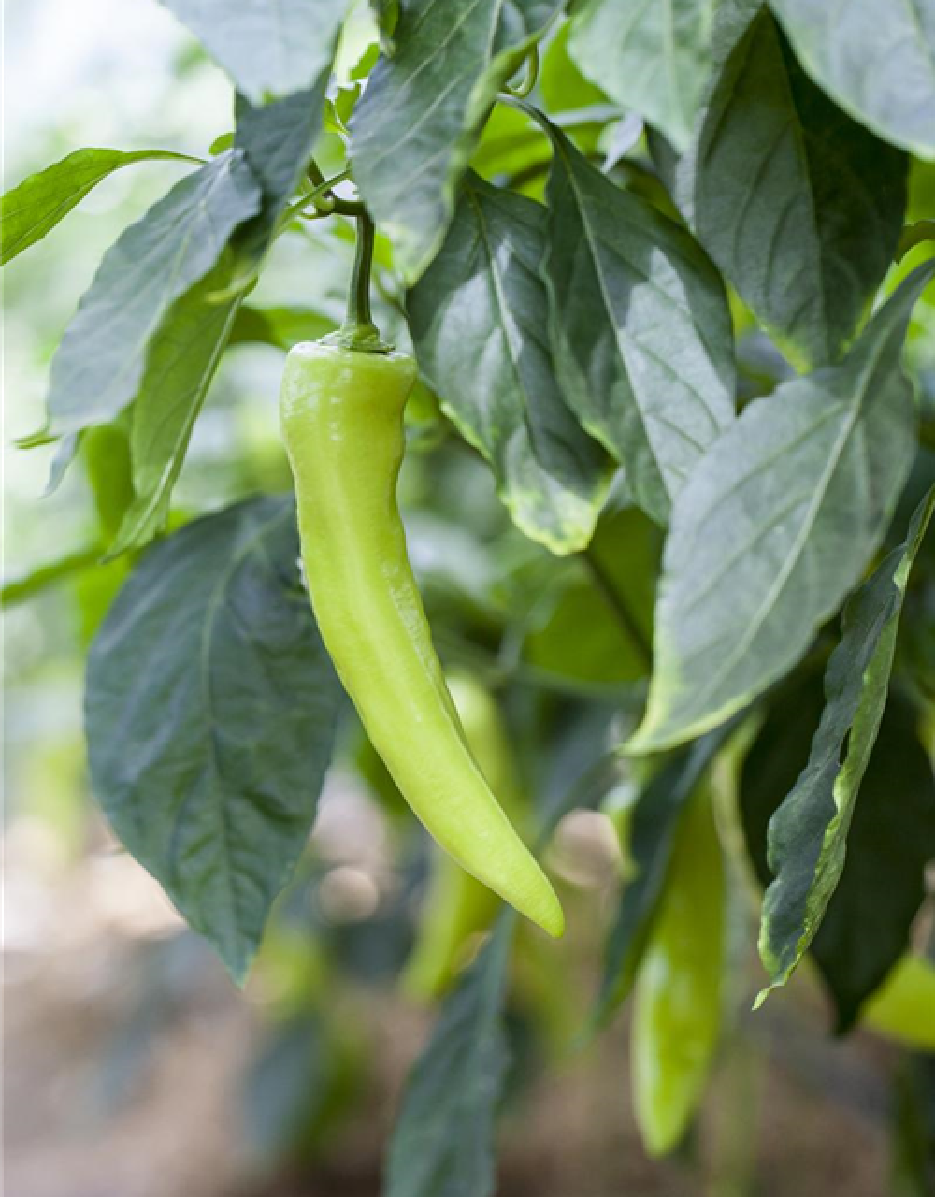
Could you estimate how far the green chili pepper seen at (388, 612) is from the camera?
[A] 50 cm
[B] 225 cm
[C] 106 cm
[D] 23 cm
[A]
Estimate the camera's range to the large leaf seen at (214, 719).
[A] 132 cm
[B] 87 cm
[C] 199 cm
[D] 58 cm
[D]
How far does the green chili pepper seen at (388, 612) sit from the large leaf seen at (214, 719)?
[A] 17 cm
[B] 10 cm
[B]
Give me the range from the camera to the surface at (644, 865).
[A] 40 cm
[B] 13 cm
[C] 23 cm
[D] 70 cm
[D]
How distant is the surface at (172, 425) from the surface at (481, 391)?
[A] 3 cm
[B] 15 cm
[C] 2 cm
[D] 7 cm
[D]
How far does the surface at (612, 19) sit from the surface at (644, 865)?
[A] 96 cm
[B] 32 cm
[C] 55 cm
[B]
What is the depth value of the surface at (172, 425)?
[A] 14 cm
[B] 27 cm
[C] 8 cm
[D] 51 cm
[D]
What is the depth value of the surface at (612, 19)?
[A] 22 cm
[B] 46 cm
[C] 31 cm
[B]
